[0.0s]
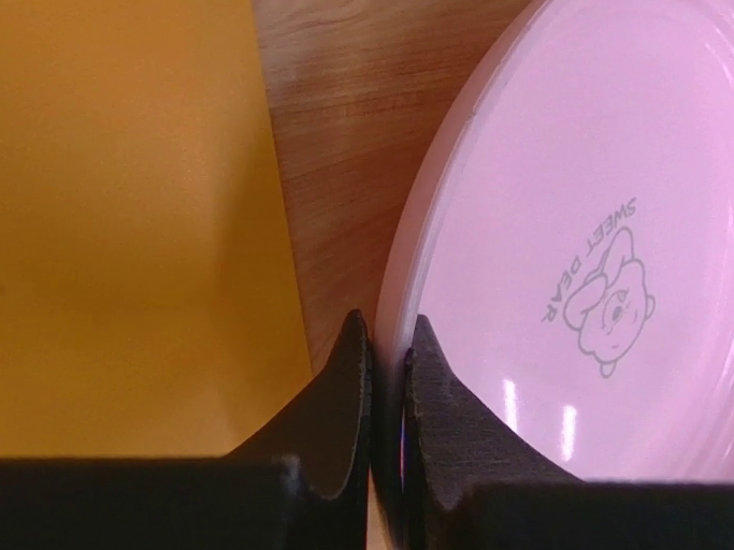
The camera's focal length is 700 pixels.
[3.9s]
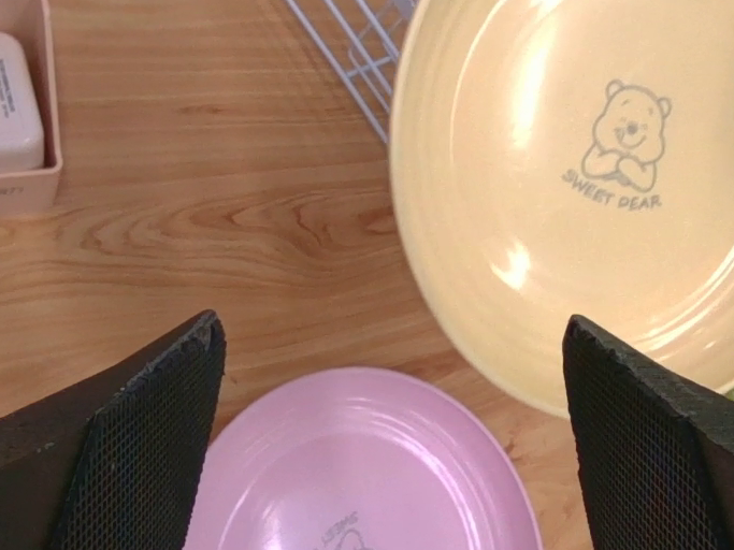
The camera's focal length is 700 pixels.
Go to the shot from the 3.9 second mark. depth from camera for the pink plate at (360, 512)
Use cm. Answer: 35.6 cm.
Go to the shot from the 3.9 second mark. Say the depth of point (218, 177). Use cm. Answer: 39.2 cm.
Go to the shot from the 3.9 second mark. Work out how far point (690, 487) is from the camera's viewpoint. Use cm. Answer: 8.5 cm.
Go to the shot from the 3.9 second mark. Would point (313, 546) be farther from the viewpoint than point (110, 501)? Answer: Yes.
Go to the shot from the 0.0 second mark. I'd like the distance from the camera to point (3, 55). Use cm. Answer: 12.0 cm.
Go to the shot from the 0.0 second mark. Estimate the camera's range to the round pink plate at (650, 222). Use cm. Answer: 19.7 cm.
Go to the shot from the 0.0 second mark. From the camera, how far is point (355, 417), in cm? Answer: 9.3 cm.
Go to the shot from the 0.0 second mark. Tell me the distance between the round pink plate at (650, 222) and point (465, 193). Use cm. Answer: 7.1 cm.
